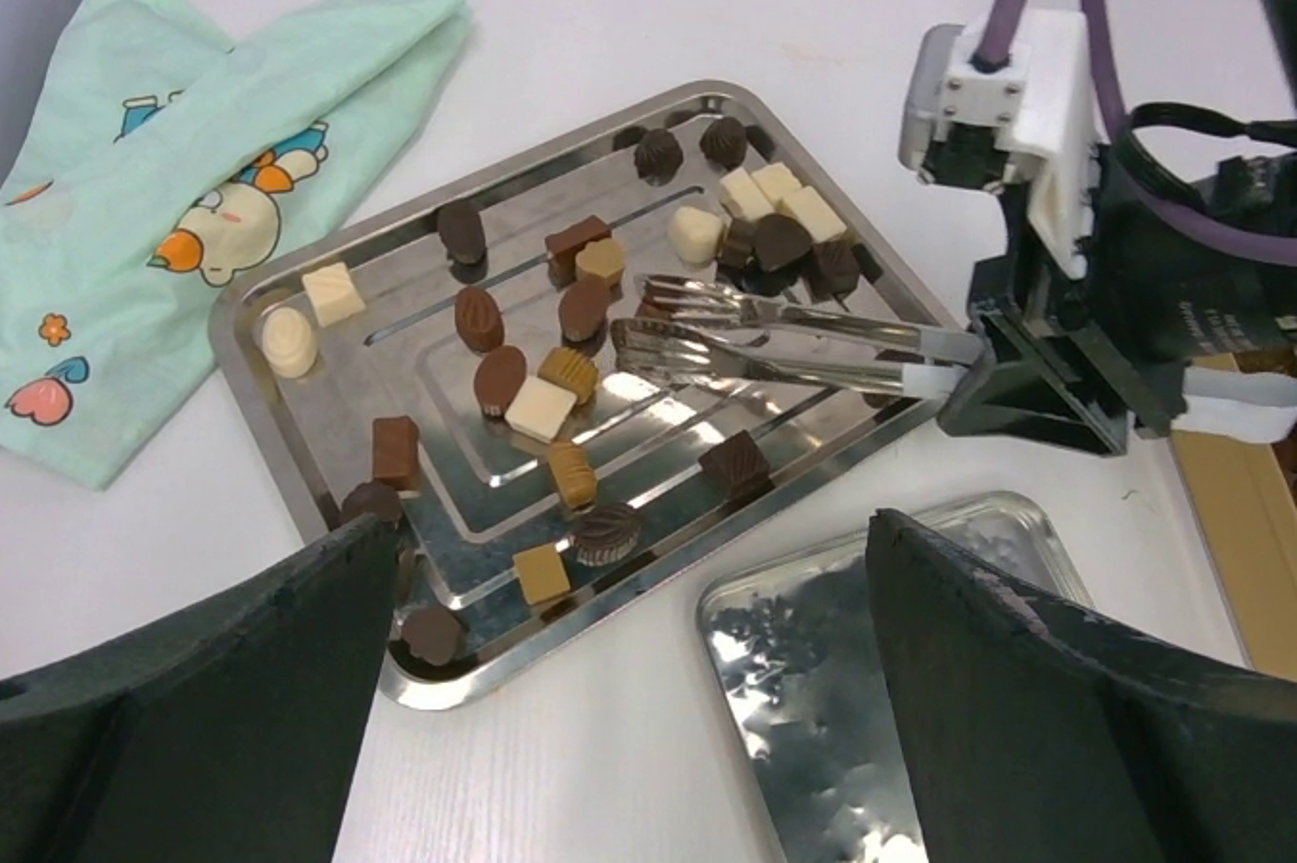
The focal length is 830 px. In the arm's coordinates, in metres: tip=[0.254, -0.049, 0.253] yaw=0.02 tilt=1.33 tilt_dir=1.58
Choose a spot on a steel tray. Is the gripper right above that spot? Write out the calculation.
Steel tray: pixel (392, 369)
Where the gripper would land: (616, 705)
Error right in the image ≈ -0.117 m
Error up in the image ≈ 0.168 m
Image right, in the arm's axes = (cos(yaw), sin(yaw)) = (cos(0.02), sin(0.02)) = (1.000, 0.020)
Image up, in the arm's axes = (-sin(yaw), cos(yaw)) = (-0.020, 1.000)
Move = error right · image right + error up · image up = -0.117 · (1.000, 0.020) + 0.168 · (-0.020, 1.000) = (-0.120, 0.166) m
New position = tip + move = (0.254, -0.049) + (-0.120, 0.166) = (0.134, 0.117) m
Length of the move = √((-0.120)² + 0.166²) = 0.205 m
Lined up (within 0.02 m)? 0.205 ≥ 0.02, so no
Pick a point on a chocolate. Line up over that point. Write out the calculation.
Chocolate: pixel (499, 374)
Where the gripper would land: (616, 705)
Error right in the image ≈ -0.059 m
Error up in the image ≈ 0.158 m
Image right, in the arm's axes = (cos(yaw), sin(yaw)) = (cos(0.02), sin(0.02)) = (1.000, 0.020)
Image up, in the arm's axes = (-sin(yaw), cos(yaw)) = (-0.020, 1.000)
Move = error right · image right + error up · image up = -0.059 · (1.000, 0.020) + 0.158 · (-0.020, 1.000) = (-0.062, 0.157) m
New position = tip + move = (0.254, -0.049) + (-0.062, 0.157) = (0.192, 0.108) m
Length of the move = √((-0.062)² + 0.157²) = 0.169 m
Lined up to begin with (within 0.02 m)? 0.169 ≥ 0.02, so no
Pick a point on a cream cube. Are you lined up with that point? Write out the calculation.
Cream cube: pixel (804, 206)
Where the gripper would land: (616, 705)
Error right in the image ≈ 0.107 m
Error up in the image ≈ 0.269 m
Image right, in the arm's axes = (cos(yaw), sin(yaw)) = (cos(0.02), sin(0.02)) = (1.000, 0.020)
Image up, in the arm's axes = (-sin(yaw), cos(yaw)) = (-0.020, 1.000)
Move = error right · image right + error up · image up = 0.107 · (1.000, 0.020) + 0.269 · (-0.020, 1.000) = (0.102, 0.271) m
New position = tip + move = (0.254, -0.049) + (0.102, 0.271) = (0.356, 0.222) m
Length of the move = √(0.102² + 0.271²) = 0.290 m
Lined up (within 0.02 m)? 0.290 ≥ 0.02, so no
